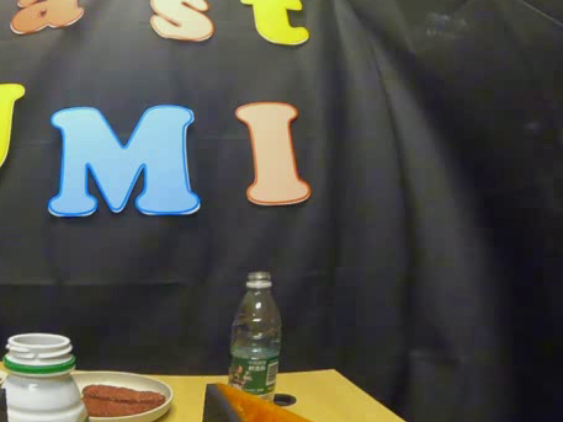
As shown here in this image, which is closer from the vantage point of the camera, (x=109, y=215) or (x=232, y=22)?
(x=109, y=215)

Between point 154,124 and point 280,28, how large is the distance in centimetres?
57.7

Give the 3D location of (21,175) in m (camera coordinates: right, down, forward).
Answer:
(-0.624, -0.111, 0.836)

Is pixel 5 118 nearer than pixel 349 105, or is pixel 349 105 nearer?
pixel 5 118

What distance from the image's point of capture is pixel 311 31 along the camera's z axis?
1200mm

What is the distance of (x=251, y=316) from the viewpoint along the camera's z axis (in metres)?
0.470

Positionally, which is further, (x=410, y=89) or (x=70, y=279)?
(x=410, y=89)

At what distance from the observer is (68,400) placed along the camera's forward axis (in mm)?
162

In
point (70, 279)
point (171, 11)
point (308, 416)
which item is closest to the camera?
point (308, 416)

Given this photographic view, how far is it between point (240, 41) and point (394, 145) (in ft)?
1.829

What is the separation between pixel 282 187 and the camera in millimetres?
1037

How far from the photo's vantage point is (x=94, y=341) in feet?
2.662

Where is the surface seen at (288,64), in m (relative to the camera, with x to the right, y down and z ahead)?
(0.056, -0.492, 1.149)

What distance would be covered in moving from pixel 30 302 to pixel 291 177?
29.15 inches

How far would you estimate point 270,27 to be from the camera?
1.171m

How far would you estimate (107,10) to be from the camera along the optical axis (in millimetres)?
1027

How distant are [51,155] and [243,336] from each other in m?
0.739

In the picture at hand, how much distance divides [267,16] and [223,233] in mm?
816

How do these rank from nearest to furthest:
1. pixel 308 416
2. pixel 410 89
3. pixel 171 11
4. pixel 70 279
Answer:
pixel 308 416, pixel 70 279, pixel 410 89, pixel 171 11

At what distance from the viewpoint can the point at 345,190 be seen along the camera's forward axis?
3.547 feet

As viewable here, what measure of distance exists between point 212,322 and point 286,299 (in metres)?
0.193

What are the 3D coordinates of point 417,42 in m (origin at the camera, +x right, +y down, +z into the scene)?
(0.381, -0.454, 0.878)

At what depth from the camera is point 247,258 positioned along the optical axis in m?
0.970
